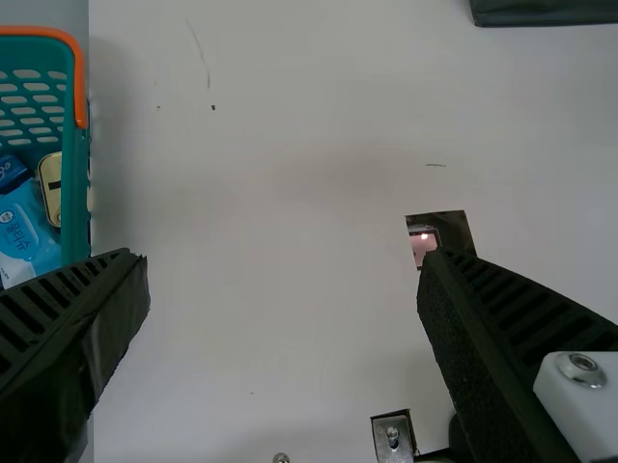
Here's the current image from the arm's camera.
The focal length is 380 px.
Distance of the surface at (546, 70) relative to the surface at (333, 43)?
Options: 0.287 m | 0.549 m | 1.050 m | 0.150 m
0.287 m
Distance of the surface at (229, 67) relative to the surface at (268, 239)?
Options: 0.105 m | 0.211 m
0.211 m
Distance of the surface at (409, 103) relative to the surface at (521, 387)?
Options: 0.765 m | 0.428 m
0.428 m
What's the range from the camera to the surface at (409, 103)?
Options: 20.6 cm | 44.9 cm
44.9 cm
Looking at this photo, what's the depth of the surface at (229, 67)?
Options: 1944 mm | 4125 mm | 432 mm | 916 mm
432 mm
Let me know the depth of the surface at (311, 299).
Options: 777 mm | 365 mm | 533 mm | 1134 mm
365 mm
